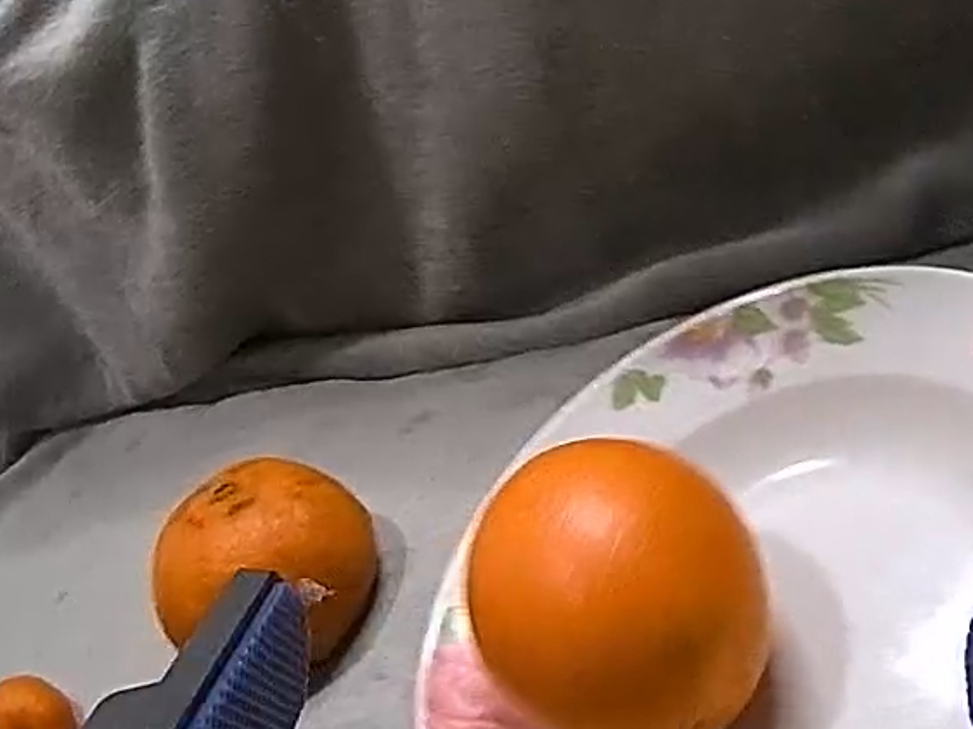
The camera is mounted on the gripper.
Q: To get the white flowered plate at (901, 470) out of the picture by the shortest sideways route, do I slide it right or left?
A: right
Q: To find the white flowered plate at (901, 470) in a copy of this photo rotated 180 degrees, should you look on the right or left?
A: left
